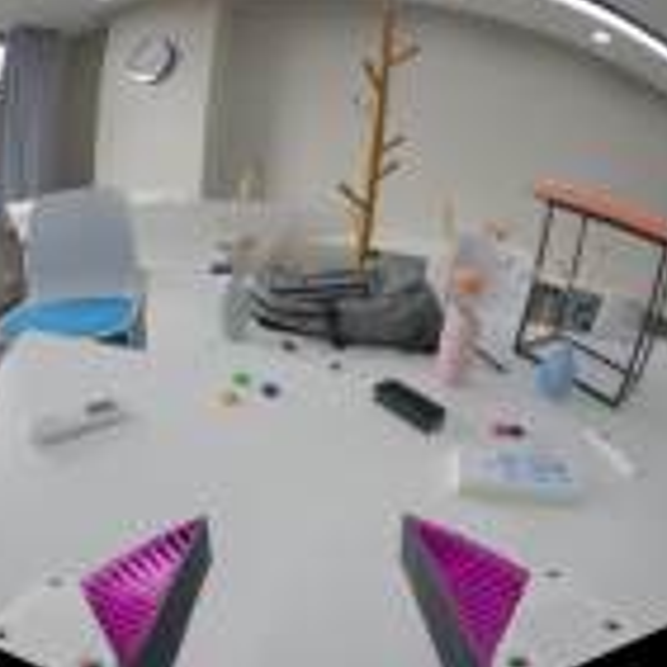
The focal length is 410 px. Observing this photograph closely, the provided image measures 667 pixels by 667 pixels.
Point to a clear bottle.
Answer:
[238,309]

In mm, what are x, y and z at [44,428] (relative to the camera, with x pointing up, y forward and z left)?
(-127, 471, 408)

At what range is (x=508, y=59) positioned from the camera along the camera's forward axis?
7.742 feet

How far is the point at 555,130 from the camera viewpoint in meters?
2.506

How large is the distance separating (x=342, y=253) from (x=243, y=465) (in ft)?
8.939

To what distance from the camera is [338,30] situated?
2.462 m

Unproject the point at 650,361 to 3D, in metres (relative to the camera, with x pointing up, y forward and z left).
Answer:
(-0.077, 1.247, -1.241)

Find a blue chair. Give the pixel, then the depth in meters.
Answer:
(78,276), 1.199 meters

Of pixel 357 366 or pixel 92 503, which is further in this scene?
pixel 357 366

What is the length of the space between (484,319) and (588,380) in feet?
1.469

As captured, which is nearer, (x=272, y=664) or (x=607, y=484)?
(x=272, y=664)

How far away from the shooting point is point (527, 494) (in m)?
0.512

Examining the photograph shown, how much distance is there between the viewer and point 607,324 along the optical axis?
2222 mm

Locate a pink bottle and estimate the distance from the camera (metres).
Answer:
(470, 314), 0.793 metres

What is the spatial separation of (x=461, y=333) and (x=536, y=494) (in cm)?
36.9

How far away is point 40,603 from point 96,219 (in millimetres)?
1400

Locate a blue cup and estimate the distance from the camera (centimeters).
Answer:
(560, 371), 81.7 centimeters

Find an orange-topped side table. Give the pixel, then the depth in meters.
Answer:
(612, 219), 0.771 meters

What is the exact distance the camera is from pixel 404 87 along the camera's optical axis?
2.587 metres

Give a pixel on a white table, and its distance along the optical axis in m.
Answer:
[300, 494], 0.491 m

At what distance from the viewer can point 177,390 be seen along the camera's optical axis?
683mm

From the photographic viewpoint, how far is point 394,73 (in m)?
2.555

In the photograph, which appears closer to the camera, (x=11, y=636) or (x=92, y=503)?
(x=11, y=636)
